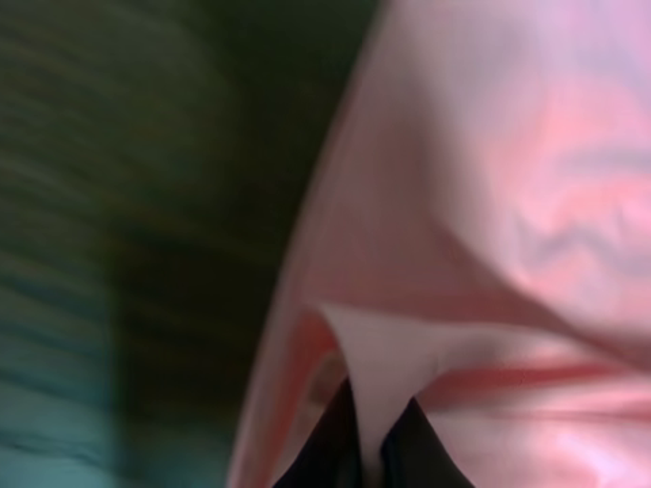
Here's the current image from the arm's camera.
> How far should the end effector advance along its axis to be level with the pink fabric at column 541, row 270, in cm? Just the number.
5.6
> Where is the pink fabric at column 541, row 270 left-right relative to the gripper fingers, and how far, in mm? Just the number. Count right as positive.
59
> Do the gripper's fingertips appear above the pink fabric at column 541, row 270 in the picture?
no
